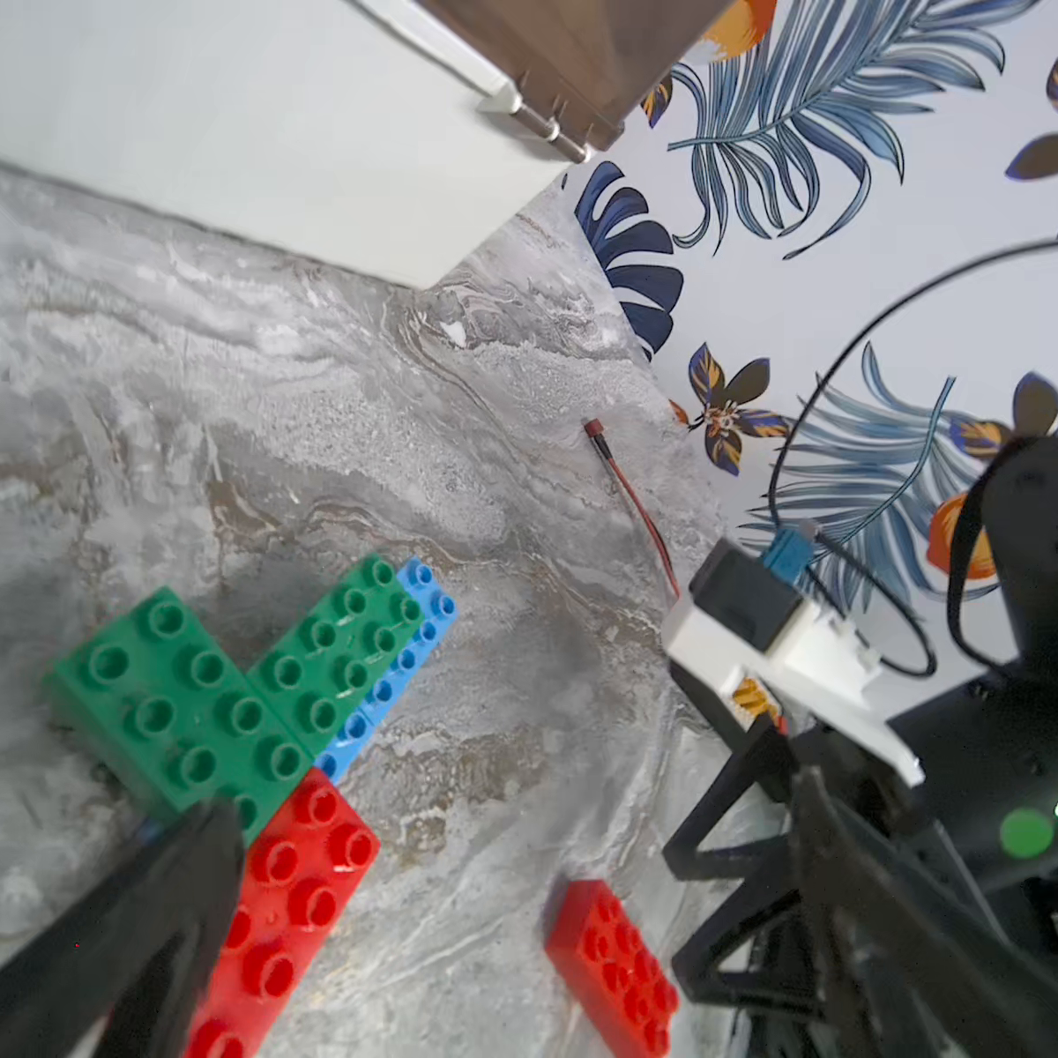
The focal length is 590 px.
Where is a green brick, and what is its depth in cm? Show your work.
Pixel: (152, 692)
Opposite edges: (100, 633), (265, 822)
Apparent size = sqrt((265 - 100)^2 + (822 - 633)^2) = 251 px
True size ≈ 6.1 cm
Distance from the camera = focal length * true size / apparent size = 590 * 6.1 / 251 = 14.3 cm
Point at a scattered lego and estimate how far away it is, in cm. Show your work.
Pixel: (628, 997)
Opposite edges: (576, 995), (646, 950)
Apparent size = sqrt((646 - 576)^2 + (995 - 950)^2) = 83 px
True size ≈ 3.7 cm
Distance from the camera = focal length * true size / apparent size = 590 * 3.7 / 83 = 26.3 cm
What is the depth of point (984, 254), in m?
0.50
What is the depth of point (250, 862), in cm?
15.3
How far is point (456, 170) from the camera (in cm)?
26.8
